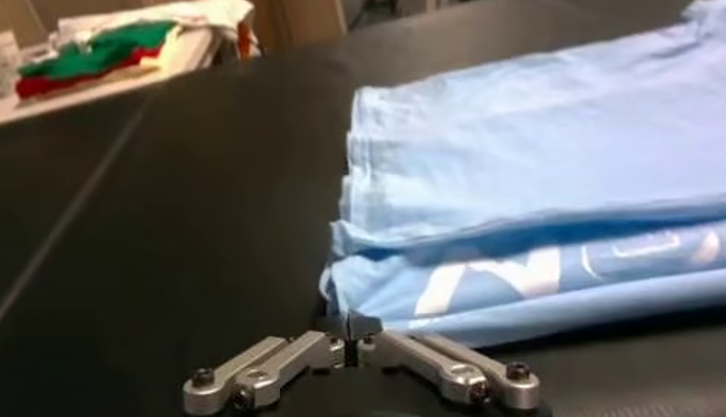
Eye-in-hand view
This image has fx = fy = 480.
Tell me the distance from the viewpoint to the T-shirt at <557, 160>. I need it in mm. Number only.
328
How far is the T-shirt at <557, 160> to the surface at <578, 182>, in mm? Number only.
28
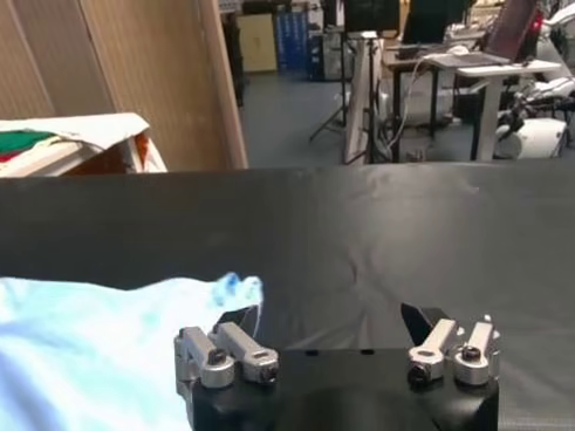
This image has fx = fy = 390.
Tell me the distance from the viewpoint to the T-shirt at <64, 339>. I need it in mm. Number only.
375
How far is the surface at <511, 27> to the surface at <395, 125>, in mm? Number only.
835
